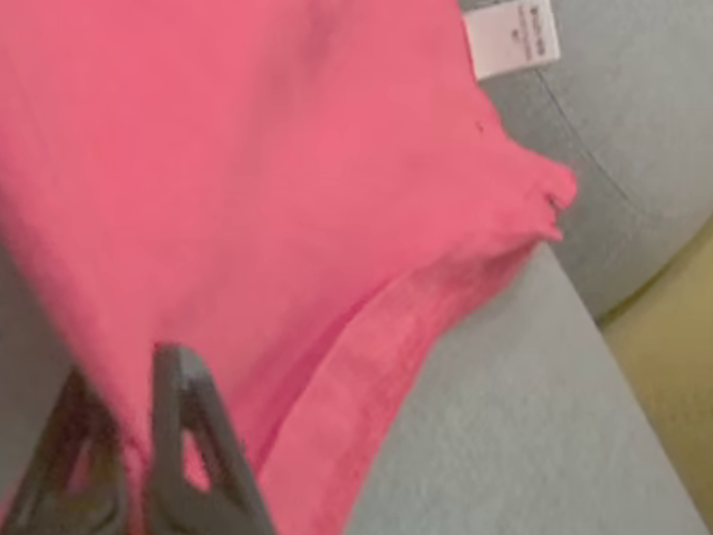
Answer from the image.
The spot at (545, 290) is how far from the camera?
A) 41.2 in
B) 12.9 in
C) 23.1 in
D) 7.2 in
B

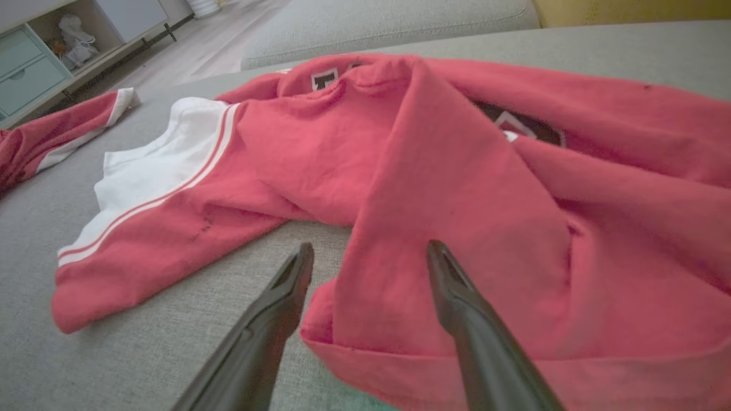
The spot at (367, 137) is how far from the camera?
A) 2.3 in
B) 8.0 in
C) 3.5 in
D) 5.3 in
D

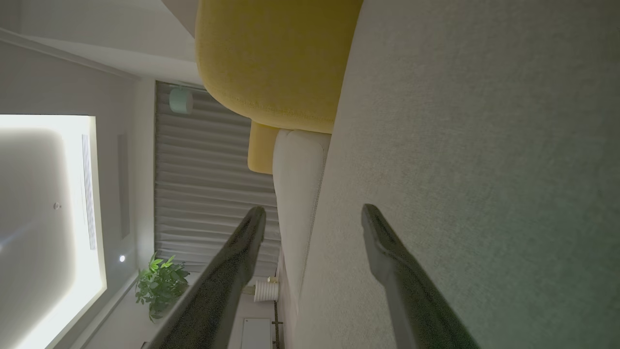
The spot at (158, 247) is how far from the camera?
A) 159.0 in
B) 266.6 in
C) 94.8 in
A

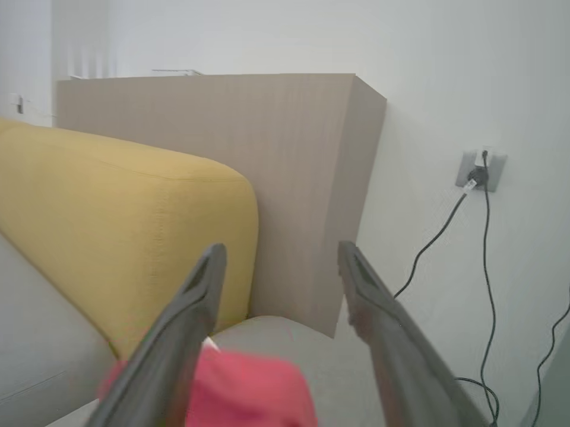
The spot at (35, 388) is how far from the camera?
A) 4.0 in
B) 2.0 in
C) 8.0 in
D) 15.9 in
D

